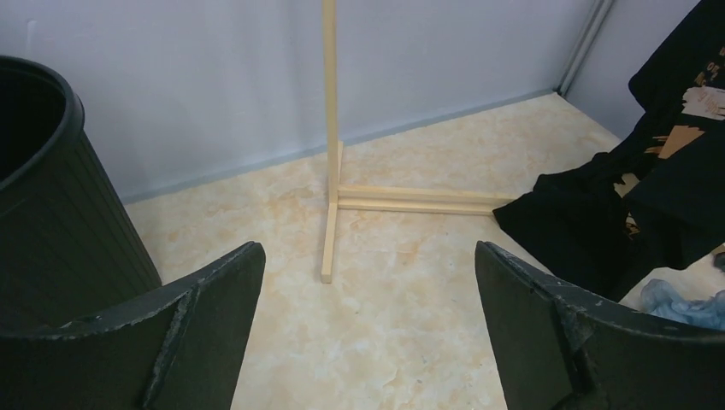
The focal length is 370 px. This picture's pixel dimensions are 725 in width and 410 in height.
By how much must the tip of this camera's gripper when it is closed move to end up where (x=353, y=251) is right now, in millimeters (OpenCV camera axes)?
(-22, 47, 381)

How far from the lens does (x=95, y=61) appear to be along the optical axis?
450 millimetres

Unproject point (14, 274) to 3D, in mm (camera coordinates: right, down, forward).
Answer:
(-245, 48, 252)

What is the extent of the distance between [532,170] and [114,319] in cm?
69.3

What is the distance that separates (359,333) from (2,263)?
33.4 cm

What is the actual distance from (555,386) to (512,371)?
0.03 m

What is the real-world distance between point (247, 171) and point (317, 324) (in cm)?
31.0

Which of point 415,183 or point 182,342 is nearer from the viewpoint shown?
point 182,342

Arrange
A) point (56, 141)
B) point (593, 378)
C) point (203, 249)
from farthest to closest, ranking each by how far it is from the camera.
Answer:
point (203, 249)
point (56, 141)
point (593, 378)

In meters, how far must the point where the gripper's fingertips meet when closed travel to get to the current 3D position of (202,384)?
0.07

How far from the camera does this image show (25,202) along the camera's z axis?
0.24m

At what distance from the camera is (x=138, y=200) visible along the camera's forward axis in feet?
1.91

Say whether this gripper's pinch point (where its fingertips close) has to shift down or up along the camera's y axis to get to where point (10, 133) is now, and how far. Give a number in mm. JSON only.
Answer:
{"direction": "up", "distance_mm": 89}

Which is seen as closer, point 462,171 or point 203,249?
point 203,249

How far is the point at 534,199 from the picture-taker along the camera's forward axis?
55.6 centimetres

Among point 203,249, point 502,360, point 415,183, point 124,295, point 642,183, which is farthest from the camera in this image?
point 415,183

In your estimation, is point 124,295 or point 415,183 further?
point 415,183

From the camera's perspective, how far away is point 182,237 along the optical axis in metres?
0.53

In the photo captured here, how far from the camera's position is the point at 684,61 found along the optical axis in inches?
19.77

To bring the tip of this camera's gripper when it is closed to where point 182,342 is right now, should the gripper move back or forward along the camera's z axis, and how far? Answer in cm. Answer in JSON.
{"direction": "back", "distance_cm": 6.3}

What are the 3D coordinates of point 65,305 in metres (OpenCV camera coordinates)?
(-0.250, 0.083, 0.301)

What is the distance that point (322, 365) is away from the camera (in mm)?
423

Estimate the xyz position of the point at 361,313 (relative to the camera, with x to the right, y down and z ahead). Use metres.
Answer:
(-0.009, 0.138, 0.468)

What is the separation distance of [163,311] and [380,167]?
57.9 centimetres

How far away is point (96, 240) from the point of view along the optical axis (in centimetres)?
31.1

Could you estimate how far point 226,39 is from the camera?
500 millimetres
